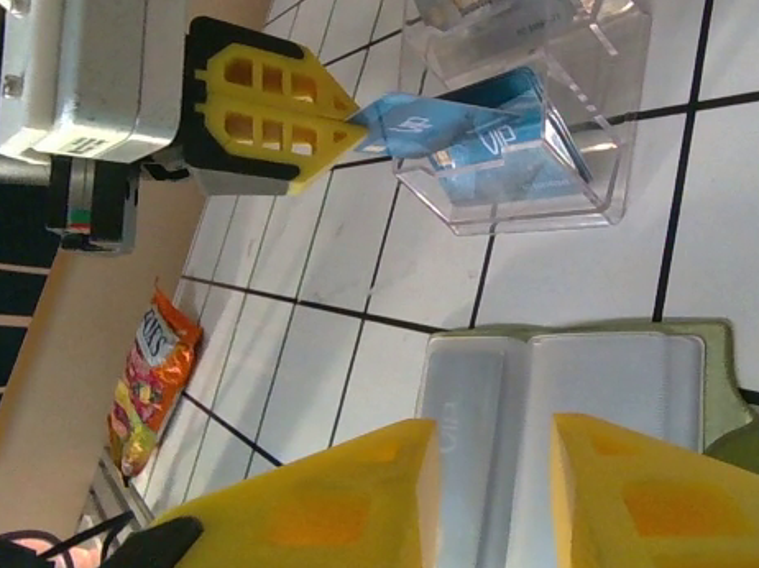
The separation between the fingertips and the blue VIP card at pixel column 406, row 125 measures 17.1 cm.
